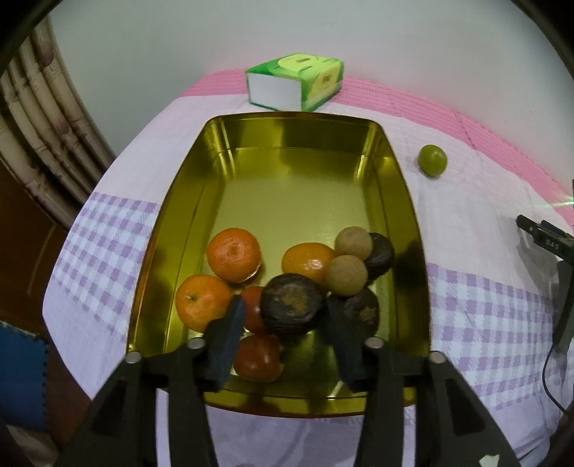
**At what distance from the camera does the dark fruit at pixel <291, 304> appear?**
0.112 m

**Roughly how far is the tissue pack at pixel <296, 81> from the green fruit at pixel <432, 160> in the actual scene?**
0.188 m

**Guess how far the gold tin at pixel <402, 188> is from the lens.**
0.146 m

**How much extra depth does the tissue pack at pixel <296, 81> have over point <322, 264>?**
0.084 m

